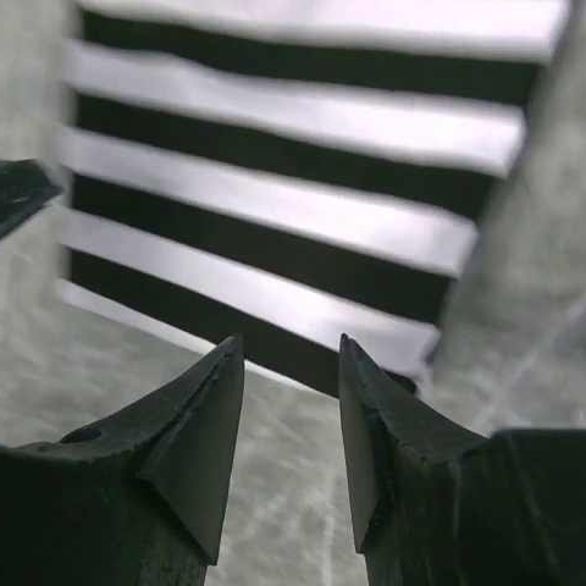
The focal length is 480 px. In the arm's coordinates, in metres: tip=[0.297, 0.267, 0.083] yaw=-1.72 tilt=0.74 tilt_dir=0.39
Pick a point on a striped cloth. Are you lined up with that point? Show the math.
Striped cloth: pixel (287, 165)
Going straight down, the gripper lands at: (366, 294)
Gap right in the picture: about -0.038 m
Gap up in the picture: about 0.055 m
Picture right, in the arm's axes = (cos(yaw), sin(yaw)) = (cos(-1.72), sin(-1.72)) = (-0.149, -0.989)
Picture up, in the arm's axes = (-sin(yaw), cos(yaw)) = (0.989, -0.149)
Move = gap right * picture right + gap up * picture up = -0.038 * (-0.149, -0.989) + 0.055 * (0.989, -0.149) = (0.060, 0.029) m
New position = tip + move = (0.297, 0.267) + (0.060, 0.029) = (0.357, 0.296) m
Length of the move = sqrt(0.060^2 + 0.029^2) = 0.067 m
Lined up (within 0.02 m)? 0.067 >= 0.02, so no
